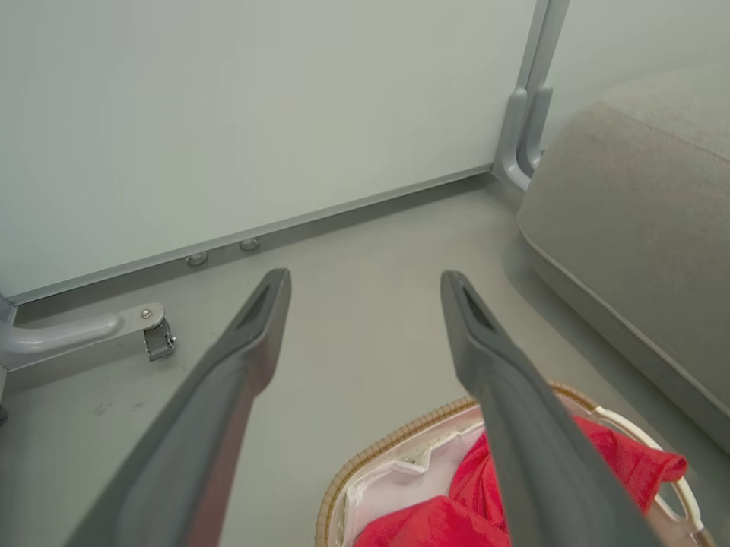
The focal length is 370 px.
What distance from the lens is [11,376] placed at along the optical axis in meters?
0.54

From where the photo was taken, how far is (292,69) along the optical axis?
0.51 meters

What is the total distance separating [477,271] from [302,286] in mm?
326

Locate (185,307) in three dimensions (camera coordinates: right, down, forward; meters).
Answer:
(-0.312, 0.059, 0.636)

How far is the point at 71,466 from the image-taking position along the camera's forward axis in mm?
459

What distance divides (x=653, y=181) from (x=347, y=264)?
475 millimetres

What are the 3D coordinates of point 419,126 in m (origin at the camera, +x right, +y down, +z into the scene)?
(0.101, -0.271, 0.672)

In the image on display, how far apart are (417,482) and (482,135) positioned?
651 millimetres

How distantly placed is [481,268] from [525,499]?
672 mm

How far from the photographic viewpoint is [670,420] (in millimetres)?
504

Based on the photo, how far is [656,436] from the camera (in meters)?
0.49

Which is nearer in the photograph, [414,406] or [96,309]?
[414,406]

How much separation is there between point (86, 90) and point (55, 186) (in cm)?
14.2

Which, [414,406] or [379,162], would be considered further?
[379,162]

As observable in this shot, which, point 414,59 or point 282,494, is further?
point 414,59

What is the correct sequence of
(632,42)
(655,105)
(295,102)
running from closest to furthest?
(655,105), (295,102), (632,42)

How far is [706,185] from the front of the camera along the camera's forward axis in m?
0.36

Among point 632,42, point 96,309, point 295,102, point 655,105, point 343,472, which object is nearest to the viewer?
point 343,472

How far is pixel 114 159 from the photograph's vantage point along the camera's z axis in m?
0.48

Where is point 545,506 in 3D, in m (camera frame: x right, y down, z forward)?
(0.027, 0.035, 0.056)

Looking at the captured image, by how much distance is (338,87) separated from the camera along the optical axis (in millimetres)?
558

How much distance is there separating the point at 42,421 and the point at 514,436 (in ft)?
2.20

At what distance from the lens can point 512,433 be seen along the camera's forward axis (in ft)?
0.22
